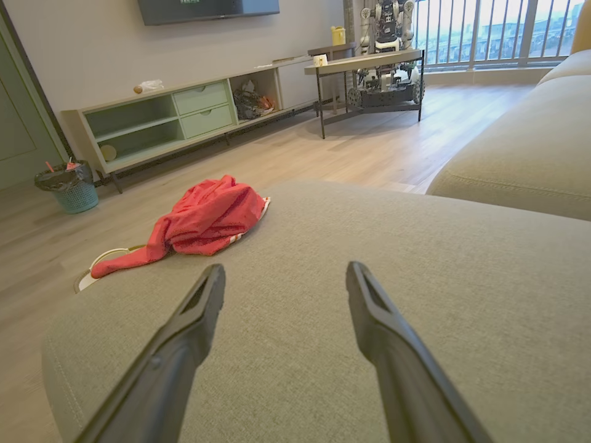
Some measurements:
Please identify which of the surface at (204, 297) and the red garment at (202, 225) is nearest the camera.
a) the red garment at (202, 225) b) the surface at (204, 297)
b
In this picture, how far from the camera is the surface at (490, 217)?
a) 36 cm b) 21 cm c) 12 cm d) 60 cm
a
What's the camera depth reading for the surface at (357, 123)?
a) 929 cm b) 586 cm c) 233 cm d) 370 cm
c
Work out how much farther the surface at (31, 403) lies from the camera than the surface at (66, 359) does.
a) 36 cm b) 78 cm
a
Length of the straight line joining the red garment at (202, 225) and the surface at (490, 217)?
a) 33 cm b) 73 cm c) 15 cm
a
